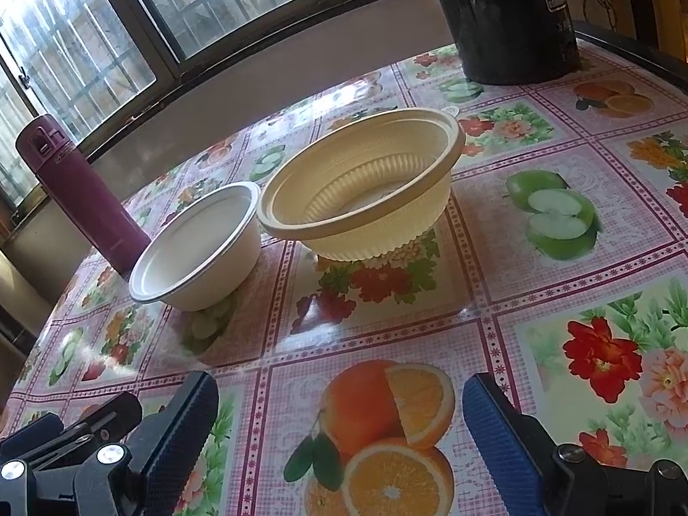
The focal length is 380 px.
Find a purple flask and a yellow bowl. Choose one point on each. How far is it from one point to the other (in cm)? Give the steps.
Purple flask: at (44, 145), depth ~ 31.0 cm
Yellow bowl: at (374, 182), depth ~ 29.5 cm
Offset across the image ~ 36.0 cm
Depth offset = 31.0 - 29.5 = 1.5 cm
Total distance = sqrt(offset across the image**2 + depth offset**2) = sqrt(36.0**2 + 1.5**2) = 36.0 cm
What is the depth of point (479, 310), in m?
0.178
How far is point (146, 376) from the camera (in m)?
0.255
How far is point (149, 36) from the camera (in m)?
1.068
